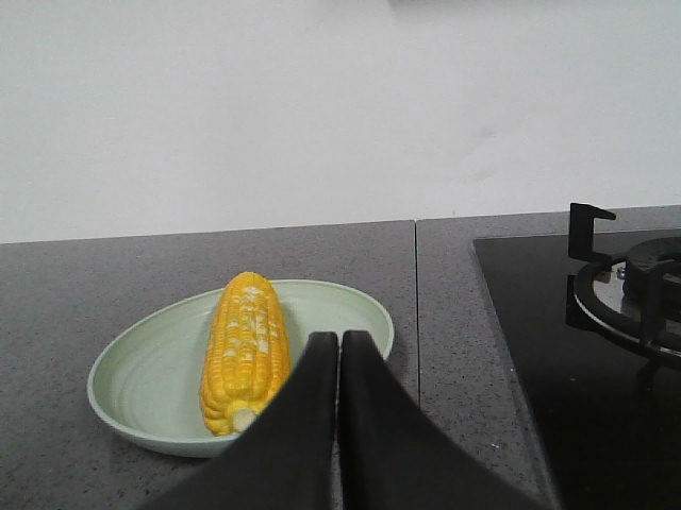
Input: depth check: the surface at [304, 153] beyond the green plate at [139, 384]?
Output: Yep
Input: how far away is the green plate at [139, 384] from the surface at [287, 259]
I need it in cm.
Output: 25 centimetres
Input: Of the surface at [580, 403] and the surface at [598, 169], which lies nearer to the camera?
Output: The surface at [580, 403]
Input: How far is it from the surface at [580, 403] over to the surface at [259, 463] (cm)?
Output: 29 centimetres
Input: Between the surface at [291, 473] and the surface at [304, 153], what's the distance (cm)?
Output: 58 centimetres
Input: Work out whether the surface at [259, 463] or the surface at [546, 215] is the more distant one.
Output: The surface at [546, 215]
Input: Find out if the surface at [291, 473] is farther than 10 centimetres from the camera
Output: Nope
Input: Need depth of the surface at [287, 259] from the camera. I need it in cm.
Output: 58 centimetres
